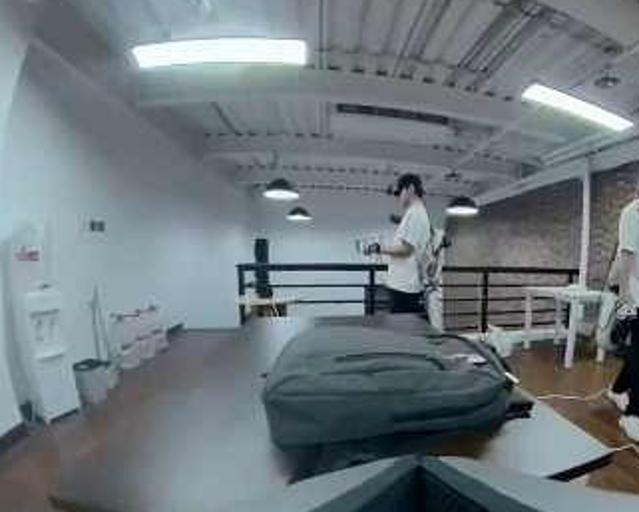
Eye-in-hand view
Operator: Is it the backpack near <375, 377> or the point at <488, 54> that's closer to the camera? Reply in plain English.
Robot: That's the backpack near <375, 377>.
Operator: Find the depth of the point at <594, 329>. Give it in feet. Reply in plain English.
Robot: Roughly 8 feet.
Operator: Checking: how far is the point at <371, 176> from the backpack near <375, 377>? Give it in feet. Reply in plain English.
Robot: Around 21 feet, point to point.
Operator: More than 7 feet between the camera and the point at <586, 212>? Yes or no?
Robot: Yes
